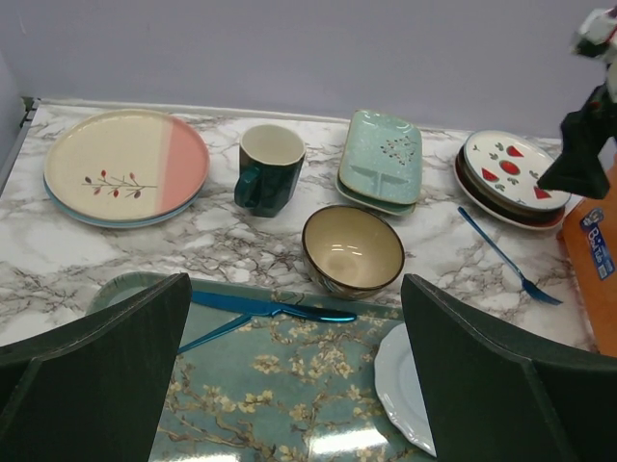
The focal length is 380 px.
The dark green mug is roughly 0.076 m across.
The span of the dark green mug along its longest direction is 0.125 m.
